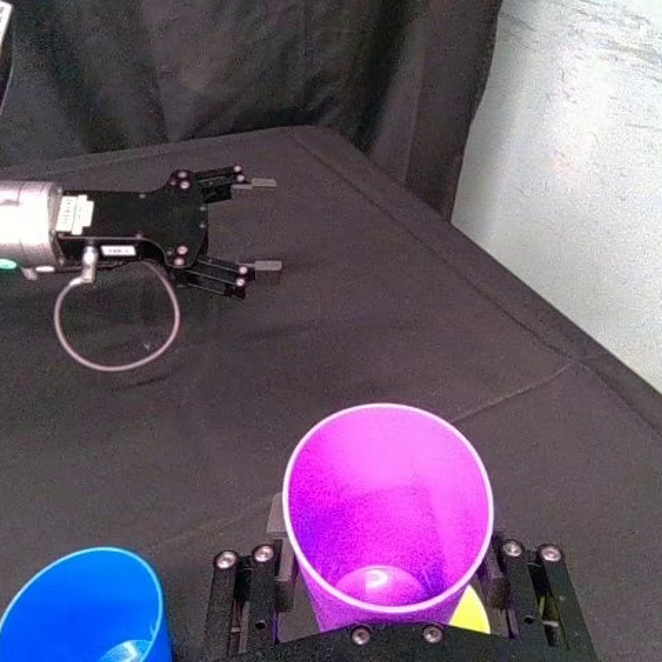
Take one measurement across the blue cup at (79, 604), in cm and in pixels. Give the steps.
Real span ≈ 6.2 cm
Endpoints: (10, 604), (163, 604)
Span in the image = 163 - 10 = 153 px
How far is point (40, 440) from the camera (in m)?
0.38
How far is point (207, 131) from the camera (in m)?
0.77
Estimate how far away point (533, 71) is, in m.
0.80
